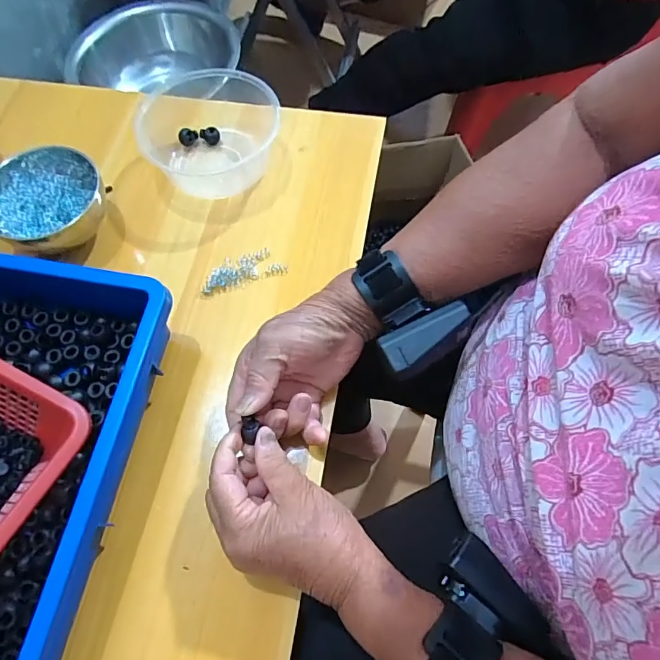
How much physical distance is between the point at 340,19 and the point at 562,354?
1.45 meters

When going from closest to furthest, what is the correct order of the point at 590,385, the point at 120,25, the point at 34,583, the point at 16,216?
the point at 590,385 → the point at 34,583 → the point at 16,216 → the point at 120,25

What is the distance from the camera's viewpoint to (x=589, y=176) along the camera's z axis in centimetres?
29.6

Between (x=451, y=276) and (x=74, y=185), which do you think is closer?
(x=451, y=276)

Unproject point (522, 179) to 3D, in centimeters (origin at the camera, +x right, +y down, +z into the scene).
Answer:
(12.5, -9.6, 30.7)

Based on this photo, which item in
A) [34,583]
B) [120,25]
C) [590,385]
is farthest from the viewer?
[120,25]

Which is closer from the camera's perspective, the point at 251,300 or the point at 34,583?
the point at 34,583

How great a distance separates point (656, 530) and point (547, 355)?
103mm

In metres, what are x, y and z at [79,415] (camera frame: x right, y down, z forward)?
(-0.180, 0.062, 0.300)

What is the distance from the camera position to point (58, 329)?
0.38m

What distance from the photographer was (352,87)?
949mm

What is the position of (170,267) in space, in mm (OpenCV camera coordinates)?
(-162, -61, 443)

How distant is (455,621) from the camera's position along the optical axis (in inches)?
9.80

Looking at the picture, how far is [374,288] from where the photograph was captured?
0.33 meters

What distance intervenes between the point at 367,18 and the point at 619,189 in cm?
140.9

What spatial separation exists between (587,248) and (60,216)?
1.457 feet

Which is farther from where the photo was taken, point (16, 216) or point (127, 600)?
point (16, 216)

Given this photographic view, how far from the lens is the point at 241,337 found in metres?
0.41

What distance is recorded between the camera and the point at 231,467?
29.3 centimetres

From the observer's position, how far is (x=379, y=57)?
91.3cm

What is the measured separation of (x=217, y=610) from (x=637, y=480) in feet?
0.93

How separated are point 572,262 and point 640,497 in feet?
0.39

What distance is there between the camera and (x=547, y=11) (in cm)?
80.1
